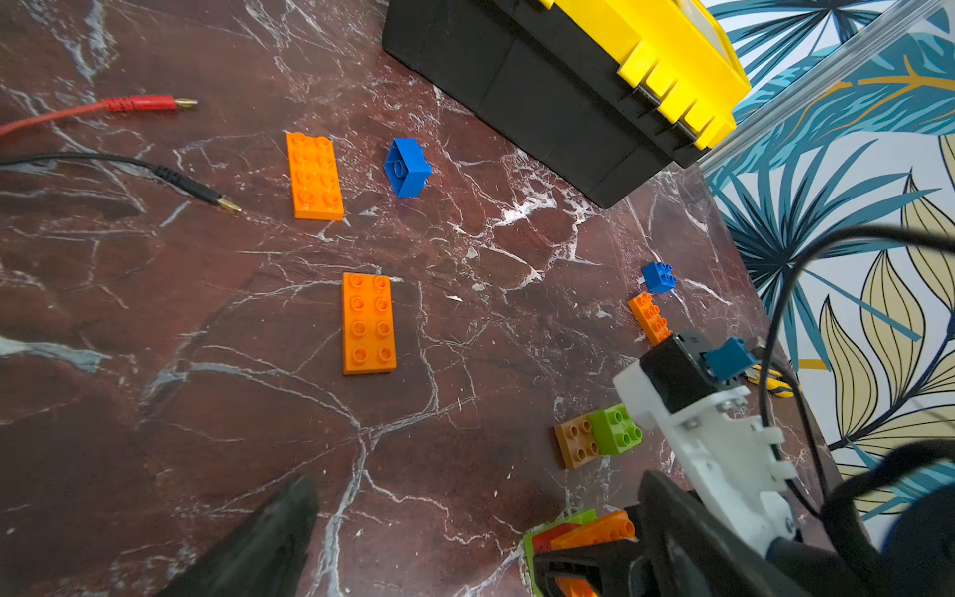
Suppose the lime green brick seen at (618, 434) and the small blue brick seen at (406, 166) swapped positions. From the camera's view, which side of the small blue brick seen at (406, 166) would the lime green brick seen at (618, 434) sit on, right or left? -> Left.
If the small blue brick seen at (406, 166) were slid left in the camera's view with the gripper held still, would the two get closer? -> No.
